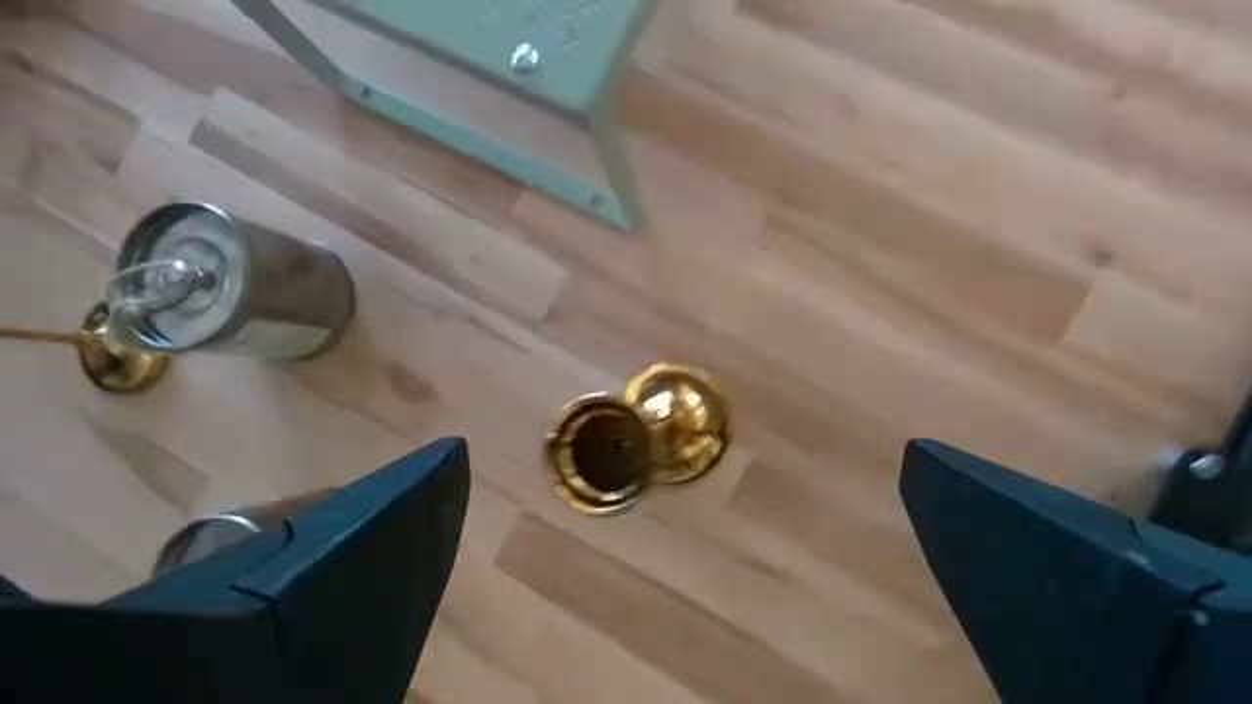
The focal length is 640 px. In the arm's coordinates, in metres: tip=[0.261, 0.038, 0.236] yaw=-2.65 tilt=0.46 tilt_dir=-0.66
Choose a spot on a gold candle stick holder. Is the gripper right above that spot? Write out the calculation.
Gold candle stick holder: at (630, 440)
Going straight down, the gripper lands at: (748, 408)
Error right in the image ≈ -0.026 m
Error up in the image ≈ -0.002 m
Image right, in the arm's axes = (cos(yaw), sin(yaw)) = (cos(-2.65), sin(-2.65)) = (-0.882, -0.472)
Image up, in the arm's axes = (-sin(yaw), cos(yaw)) = (0.472, -0.882)
Move = error right × image right + error up × image up = -0.026 × (-0.882, -0.472) + (-0.002) × (0.472, -0.882) = (0.022, 0.014) m
Target = tip + move = (0.261, 0.038) + (0.022, 0.014) = (0.283, 0.052) m
Distance to move = √(0.022² + 0.014²) = 0.026 m
Lined up (within 0.02 m)? 0.026 ≥ 0.02, so no
